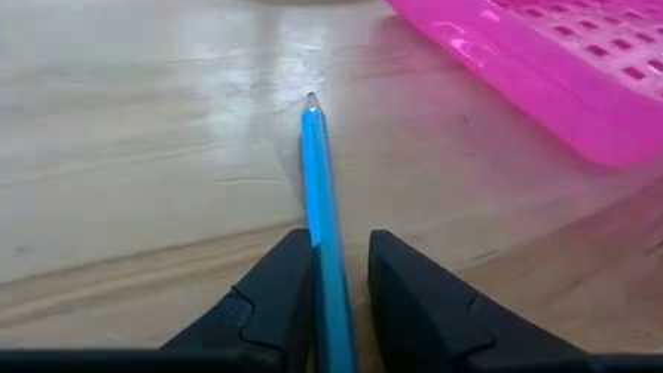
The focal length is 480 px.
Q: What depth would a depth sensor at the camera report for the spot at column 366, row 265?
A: 0.095 meters
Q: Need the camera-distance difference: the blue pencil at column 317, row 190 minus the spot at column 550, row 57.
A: -0.023 meters
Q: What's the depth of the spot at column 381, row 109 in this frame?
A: 0.127 meters
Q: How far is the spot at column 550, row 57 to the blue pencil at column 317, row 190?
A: 0.069 meters
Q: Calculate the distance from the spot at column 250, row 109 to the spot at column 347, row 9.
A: 0.066 meters
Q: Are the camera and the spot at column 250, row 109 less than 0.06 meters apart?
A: No
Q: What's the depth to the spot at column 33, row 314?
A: 0.082 meters
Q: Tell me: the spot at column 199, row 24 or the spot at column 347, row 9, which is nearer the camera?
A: The spot at column 199, row 24
